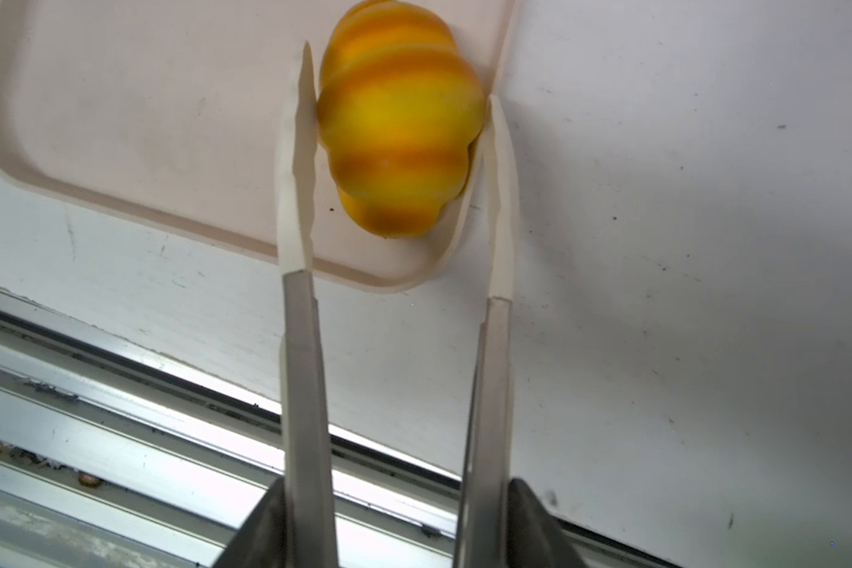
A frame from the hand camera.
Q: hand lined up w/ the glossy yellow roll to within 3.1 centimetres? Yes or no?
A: No
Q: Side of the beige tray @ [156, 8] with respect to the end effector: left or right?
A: The answer is left.
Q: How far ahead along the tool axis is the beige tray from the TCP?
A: 15.7 centimetres or so.
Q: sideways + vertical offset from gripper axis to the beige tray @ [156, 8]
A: The gripper should go 11.2 centimetres left and 10.4 centimetres up.
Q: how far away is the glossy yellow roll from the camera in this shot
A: Approximately 13.7 centimetres.
